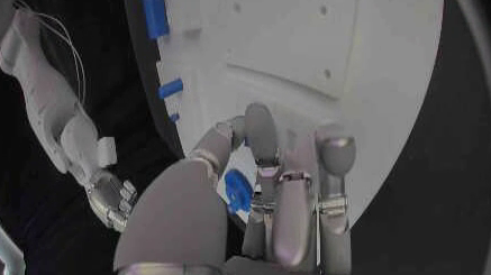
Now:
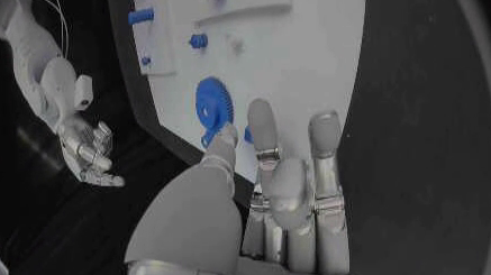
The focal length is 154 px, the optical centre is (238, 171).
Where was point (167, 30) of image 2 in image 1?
[196, 110]
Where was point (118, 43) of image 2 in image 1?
[138, 65]
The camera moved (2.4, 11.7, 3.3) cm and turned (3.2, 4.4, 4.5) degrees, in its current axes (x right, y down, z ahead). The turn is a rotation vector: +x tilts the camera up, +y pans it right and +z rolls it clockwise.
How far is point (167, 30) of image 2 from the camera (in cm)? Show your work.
In image 1: (196, 110)
Lens distortion: too large to triangulate
Depth by eye: about 18.2 cm
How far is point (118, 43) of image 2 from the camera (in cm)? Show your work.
In image 1: (138, 65)
Lens distortion: too large to triangulate
Depth by eye: about 35.3 cm
